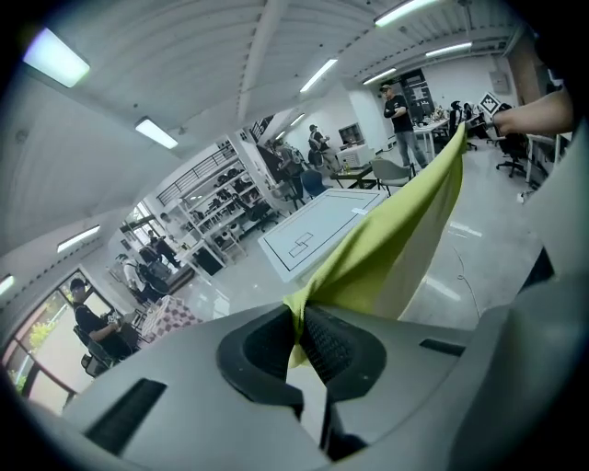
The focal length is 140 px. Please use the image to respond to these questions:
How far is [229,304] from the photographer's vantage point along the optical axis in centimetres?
233.7

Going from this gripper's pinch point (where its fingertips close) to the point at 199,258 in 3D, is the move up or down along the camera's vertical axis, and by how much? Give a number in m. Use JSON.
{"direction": "down", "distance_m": 0.643}

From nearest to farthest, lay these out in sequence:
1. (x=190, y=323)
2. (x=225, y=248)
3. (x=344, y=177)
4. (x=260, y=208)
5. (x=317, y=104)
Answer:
(x=190, y=323) < (x=344, y=177) < (x=225, y=248) < (x=260, y=208) < (x=317, y=104)

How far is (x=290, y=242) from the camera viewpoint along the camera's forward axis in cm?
100.0

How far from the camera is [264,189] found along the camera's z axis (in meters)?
4.984

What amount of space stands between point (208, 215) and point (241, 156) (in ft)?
7.706

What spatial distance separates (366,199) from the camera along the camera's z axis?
967 mm

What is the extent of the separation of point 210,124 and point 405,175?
5.186m

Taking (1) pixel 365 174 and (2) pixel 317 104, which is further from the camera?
(2) pixel 317 104

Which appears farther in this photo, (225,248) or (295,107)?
(295,107)

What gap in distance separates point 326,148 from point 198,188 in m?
4.854

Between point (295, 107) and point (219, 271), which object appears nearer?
point (219, 271)

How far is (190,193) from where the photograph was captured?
157.81 inches

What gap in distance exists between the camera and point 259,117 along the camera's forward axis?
4.268 meters

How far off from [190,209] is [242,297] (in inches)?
141.25

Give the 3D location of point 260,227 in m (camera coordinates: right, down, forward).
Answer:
(-1.134, -0.156, 4.407)

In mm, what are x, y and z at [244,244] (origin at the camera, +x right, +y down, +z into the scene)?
(-1608, 363, 4180)

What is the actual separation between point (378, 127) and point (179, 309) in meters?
9.185

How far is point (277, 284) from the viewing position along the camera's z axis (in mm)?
2205

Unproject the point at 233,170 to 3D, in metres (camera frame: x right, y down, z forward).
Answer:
(-2.067, -2.035, 4.161)

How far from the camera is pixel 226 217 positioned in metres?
4.805

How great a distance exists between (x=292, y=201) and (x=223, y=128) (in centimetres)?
416.3

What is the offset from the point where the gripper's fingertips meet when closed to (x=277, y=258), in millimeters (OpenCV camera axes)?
(-132, 120, 795)

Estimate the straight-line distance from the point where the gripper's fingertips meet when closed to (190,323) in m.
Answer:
2.509

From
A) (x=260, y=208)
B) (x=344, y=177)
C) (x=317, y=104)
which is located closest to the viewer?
(x=344, y=177)

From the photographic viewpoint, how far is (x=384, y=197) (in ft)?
2.894

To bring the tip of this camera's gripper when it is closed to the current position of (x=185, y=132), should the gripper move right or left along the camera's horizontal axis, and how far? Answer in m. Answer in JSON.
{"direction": "left", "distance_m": 2.322}
